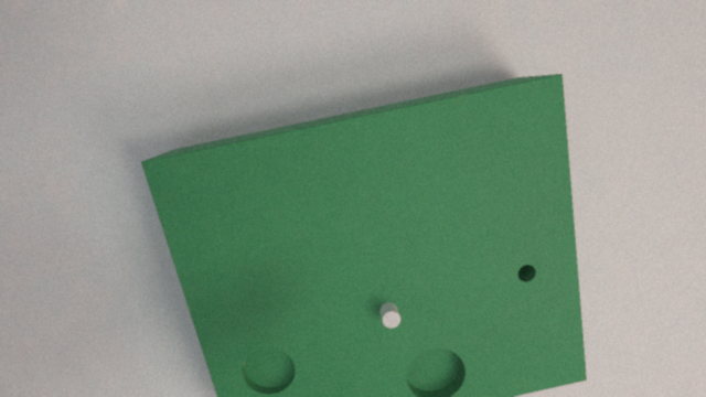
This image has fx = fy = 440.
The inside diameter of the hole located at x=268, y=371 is 0.025 metres.
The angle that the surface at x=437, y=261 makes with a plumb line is 90°.
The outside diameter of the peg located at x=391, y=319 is 0.008 metres.
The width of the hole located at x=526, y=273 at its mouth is 0.009 metres.
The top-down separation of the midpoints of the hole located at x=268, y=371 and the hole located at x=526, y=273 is 0.128 metres.
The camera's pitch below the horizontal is 76°.
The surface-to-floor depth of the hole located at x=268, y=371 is 0.005 metres.
